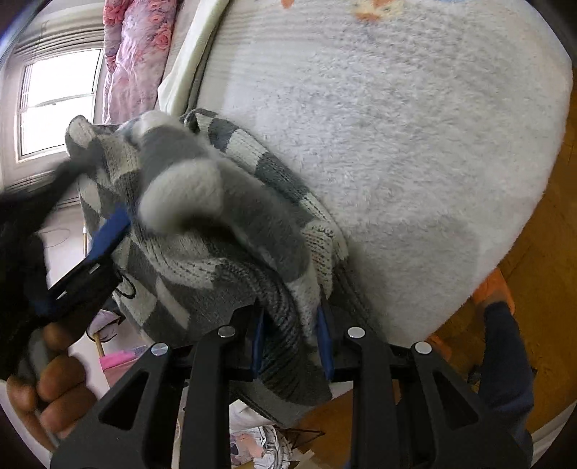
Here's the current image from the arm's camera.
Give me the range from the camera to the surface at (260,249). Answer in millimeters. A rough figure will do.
I'd say 108 millimeters.

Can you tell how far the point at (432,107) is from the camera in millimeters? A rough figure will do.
Estimated at 105 millimeters.

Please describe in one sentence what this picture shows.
A black gripper is positioned at a bunched dark and light grey striped cloth on a pale bed-like surface in a room with a window and a wooden floor.

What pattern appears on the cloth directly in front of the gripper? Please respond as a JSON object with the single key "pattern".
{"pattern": "striped"}

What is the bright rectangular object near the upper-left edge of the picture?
A window

